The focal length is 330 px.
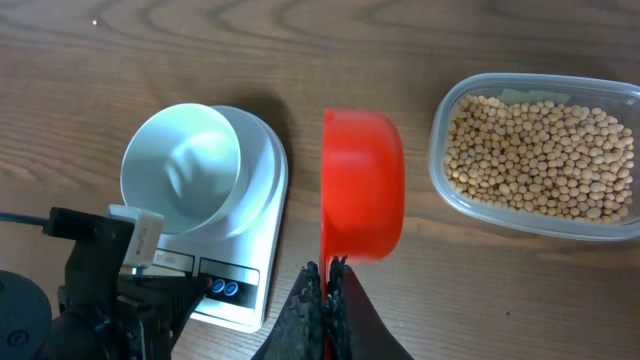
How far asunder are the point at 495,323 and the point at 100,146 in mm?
485

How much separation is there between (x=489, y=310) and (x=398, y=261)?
0.088m

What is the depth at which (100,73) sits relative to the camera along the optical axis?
442mm

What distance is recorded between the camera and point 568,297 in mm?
276

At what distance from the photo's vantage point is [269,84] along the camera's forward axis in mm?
382

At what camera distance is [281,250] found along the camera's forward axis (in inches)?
13.23

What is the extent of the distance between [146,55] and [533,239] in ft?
1.633

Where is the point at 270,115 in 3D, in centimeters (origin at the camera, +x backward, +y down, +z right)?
(-37.3, -7.2, -5.3)

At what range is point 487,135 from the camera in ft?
0.872

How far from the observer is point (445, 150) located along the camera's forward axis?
25.8 centimetres

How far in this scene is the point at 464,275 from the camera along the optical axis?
11.66 inches

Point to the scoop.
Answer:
[362, 185]

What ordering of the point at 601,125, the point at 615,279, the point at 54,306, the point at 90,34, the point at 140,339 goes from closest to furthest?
the point at 140,339 → the point at 601,125 → the point at 615,279 → the point at 54,306 → the point at 90,34

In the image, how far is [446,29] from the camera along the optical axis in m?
0.352

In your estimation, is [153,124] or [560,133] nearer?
[560,133]

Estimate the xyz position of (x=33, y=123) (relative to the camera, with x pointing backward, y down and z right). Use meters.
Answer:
(-0.448, -0.076, -0.395)

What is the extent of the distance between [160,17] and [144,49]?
0.050m

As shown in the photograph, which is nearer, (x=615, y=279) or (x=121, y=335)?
(x=121, y=335)
